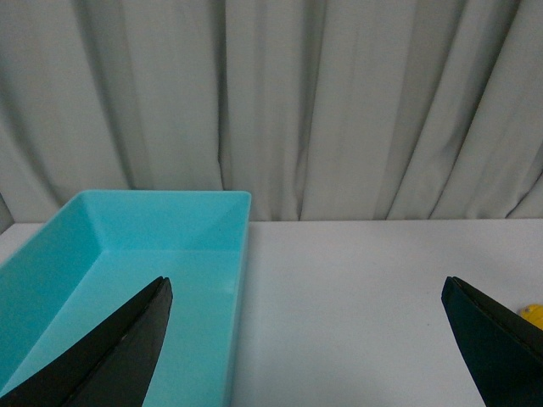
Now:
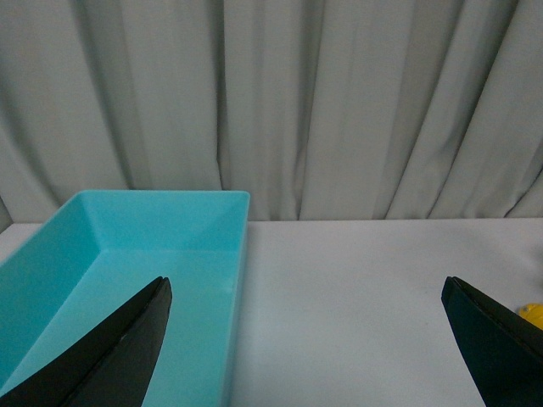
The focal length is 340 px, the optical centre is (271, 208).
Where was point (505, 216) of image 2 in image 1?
[506, 217]
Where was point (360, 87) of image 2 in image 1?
[361, 88]
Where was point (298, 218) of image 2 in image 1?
[299, 218]
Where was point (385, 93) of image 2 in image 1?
[387, 94]
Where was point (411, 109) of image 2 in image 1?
[413, 110]
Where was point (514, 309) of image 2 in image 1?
[515, 310]
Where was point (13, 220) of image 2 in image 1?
[15, 220]
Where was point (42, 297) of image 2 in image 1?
[44, 297]
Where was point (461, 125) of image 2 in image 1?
[462, 125]
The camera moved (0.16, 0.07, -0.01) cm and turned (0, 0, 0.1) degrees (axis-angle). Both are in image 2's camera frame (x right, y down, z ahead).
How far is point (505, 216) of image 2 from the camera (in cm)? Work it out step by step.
In image 1: (506, 217)
Lens distortion: small
With the camera's turn undone = (506, 217) rotated by (0, 0, -0.1) degrees = (506, 217)
Parallax in x = 506 − 505 = 1 px, too small to triangulate
Estimated depth ≈ 60.8 cm
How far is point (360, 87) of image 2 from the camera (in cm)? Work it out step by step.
In image 1: (361, 88)
Lens distortion: small
With the camera's turn undone = (361, 88) rotated by (0, 0, -0.1) degrees = (361, 88)
Parallax in x = 361 − 360 = 1 px, too small to triangulate
Estimated depth ≈ 45.0 cm
